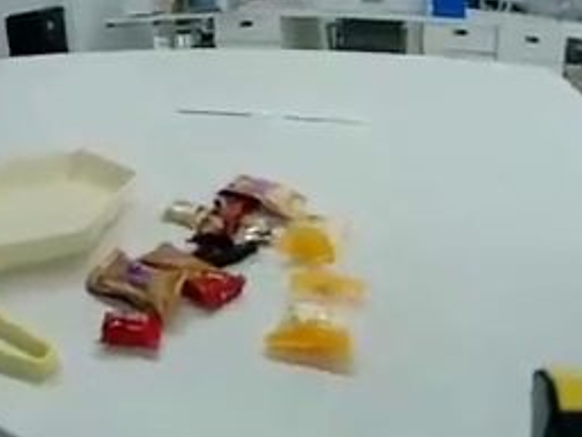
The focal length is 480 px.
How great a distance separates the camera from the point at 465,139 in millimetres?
597

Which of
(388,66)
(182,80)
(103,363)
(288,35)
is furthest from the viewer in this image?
(288,35)

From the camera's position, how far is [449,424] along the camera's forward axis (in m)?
0.226

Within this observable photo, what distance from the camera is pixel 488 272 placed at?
13.48 inches

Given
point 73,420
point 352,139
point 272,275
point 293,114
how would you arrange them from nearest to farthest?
point 73,420, point 272,275, point 352,139, point 293,114

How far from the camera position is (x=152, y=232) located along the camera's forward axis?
40.3 cm

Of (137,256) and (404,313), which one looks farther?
(137,256)

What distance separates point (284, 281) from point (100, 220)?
15.9cm

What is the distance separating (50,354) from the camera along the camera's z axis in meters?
0.254

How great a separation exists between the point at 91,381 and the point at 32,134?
0.539 metres

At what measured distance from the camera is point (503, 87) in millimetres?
868

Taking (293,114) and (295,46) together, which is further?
(295,46)

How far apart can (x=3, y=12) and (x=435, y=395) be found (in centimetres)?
365.3

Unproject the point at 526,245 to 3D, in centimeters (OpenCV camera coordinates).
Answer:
(20.0, 2.7, 37.0)

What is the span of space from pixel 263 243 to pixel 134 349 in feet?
0.459

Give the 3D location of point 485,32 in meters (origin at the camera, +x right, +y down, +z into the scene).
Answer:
(1.026, -0.930, 2.185)

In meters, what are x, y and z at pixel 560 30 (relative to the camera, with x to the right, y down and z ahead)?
(1.457, -0.948, 2.096)

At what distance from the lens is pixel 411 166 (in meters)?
0.523

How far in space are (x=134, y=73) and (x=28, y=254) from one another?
0.792 metres

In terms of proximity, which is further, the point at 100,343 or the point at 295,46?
the point at 295,46

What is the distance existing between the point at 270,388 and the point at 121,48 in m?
3.483

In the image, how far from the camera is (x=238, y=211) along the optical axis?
1.346 feet

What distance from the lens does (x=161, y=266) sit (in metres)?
0.323
